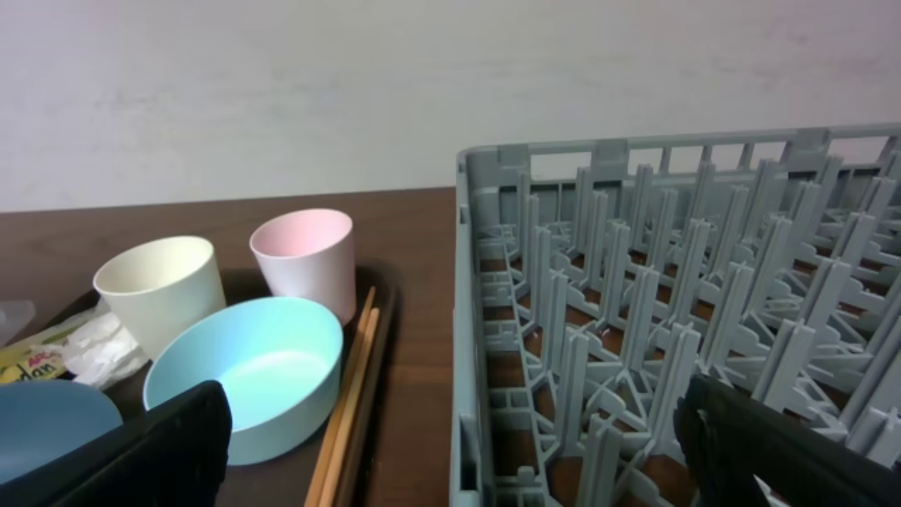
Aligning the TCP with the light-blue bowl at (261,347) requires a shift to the left.
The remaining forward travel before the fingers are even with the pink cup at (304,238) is 11in.
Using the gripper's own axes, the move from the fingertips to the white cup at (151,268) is 9in left, 3in down and 9in forward.
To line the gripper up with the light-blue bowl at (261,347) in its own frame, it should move 5in left and 5in down.
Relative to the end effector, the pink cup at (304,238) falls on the left.
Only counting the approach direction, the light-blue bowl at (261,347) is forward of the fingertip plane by 8in.
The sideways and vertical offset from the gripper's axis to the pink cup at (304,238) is 5in left and 3in down.
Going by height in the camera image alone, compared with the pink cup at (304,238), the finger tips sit lower.
